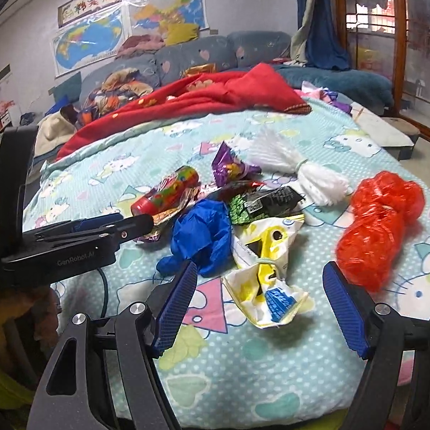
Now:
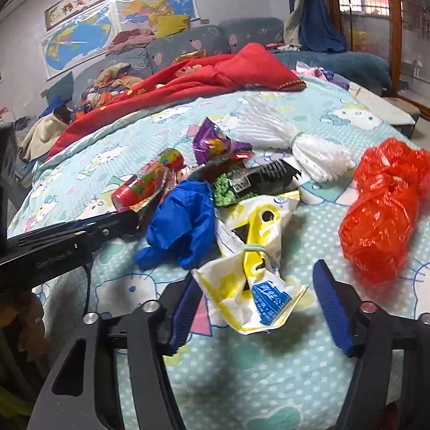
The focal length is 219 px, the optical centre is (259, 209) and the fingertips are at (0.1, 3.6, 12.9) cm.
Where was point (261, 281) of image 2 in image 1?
[273, 287]
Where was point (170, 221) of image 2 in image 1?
[192, 235]
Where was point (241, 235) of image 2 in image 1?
[255, 250]
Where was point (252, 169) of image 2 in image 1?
[263, 193]
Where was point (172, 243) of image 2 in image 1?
[194, 254]
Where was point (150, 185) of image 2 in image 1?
[168, 199]
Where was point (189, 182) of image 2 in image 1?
[208, 200]
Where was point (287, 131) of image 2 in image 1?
[293, 157]
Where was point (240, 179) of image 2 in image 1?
[253, 202]
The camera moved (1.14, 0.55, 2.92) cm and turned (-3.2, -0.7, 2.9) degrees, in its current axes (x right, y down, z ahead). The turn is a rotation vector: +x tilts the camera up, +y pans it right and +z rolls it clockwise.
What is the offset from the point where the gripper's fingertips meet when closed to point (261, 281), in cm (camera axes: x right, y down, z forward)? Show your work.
In image 1: (273, 287)
Lens distortion: small
Corrected for the turn = (273, 287) rotated by (3.2, 0.7, -2.9) degrees = (279, 273)
Parallax in x = 279 - 261 = 18 px
Pixels from centre = 279 - 259 = 20 px
Depth = (focal length * move right - pixels from centre * move ahead) / parallax = (219 * 1.14 - 20 * 2.92) / 18 = (249.66 - 58.4) / 18 = 191.26 / 18 = 10.6 cm
Right of the camera = (x - centre x) * depth / focal length = (261 - 259) * 10.6 / 219 = 0.1 cm
Down from the camera = (y - centre y) * depth / focal length = (281 - 209) * 10.6 / 219 = 3.5 cm
From the fingertips = (right, down, depth) - fingertips = (0.1, 3.5, 10.6) - (0.1, 3.6, 12.9) = (0.0, -0.1, -2.3) cm
Between the fingers? yes
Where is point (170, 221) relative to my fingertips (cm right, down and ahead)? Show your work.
In image 1: (192, 235)
Lens distortion: too large to triangulate
Estimated depth ~ 14.6 cm
Right of the camera ~ -6.3 cm
Down from the camera ~ 0.9 cm
From the fingertips = (right, down, depth) - fingertips = (-6.3, 0.9, 14.6) - (0.1, 3.6, 12.9) = (-6.4, -2.7, 1.7) cm
Between the fingers? no
